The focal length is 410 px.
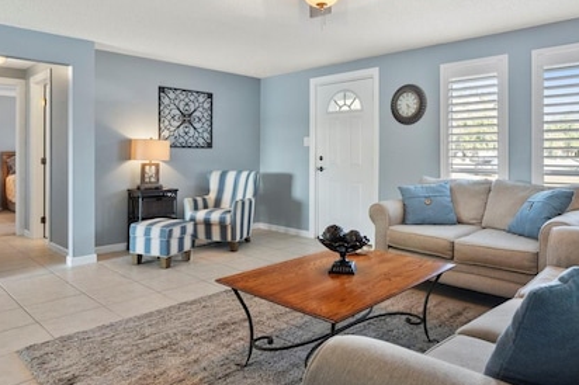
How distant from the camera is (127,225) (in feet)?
17.3

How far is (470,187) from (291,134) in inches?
115

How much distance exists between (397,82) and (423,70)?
1.18 ft

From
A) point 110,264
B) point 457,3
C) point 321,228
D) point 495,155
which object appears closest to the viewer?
point 457,3

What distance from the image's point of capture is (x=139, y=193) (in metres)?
5.02

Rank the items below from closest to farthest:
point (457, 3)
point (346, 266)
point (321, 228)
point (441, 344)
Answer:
1. point (441, 344)
2. point (346, 266)
3. point (457, 3)
4. point (321, 228)

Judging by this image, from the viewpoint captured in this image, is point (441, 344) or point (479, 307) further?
point (479, 307)

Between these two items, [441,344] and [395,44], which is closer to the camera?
[441,344]

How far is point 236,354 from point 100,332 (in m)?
0.97

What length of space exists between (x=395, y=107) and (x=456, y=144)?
2.83 ft

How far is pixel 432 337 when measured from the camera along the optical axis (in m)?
2.54

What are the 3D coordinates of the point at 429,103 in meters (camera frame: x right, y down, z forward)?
(1.53, -0.97, 4.29)

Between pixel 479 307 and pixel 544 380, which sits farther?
pixel 479 307

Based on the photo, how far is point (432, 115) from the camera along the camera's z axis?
4.28 m

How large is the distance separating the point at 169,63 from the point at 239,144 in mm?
1487

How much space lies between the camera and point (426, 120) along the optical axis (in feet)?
14.2

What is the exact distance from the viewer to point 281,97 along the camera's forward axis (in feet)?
19.9

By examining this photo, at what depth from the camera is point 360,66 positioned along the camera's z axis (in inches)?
194

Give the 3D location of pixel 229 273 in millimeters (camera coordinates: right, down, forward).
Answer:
(-537, 746, 4090)

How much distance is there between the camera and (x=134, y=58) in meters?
5.13

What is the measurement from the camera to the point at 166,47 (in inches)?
182

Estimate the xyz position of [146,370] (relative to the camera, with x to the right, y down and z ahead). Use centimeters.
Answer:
(-72, 91, 234)

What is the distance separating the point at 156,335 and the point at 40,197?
4089mm
